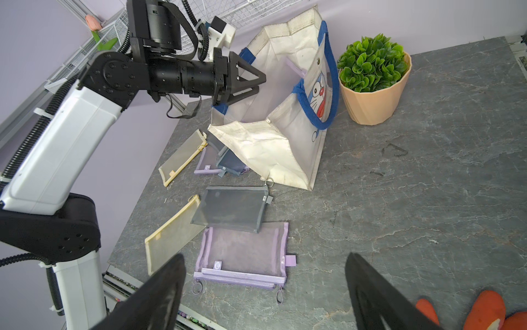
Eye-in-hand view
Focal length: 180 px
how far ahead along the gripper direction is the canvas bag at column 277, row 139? Approximately 259 mm.
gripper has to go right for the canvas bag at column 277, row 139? Yes.
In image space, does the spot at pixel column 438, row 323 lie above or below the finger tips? Below.
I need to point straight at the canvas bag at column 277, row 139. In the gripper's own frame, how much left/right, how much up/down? Right 20 mm, down 32 mm.
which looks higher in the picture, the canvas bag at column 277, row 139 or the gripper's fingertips The canvas bag at column 277, row 139.
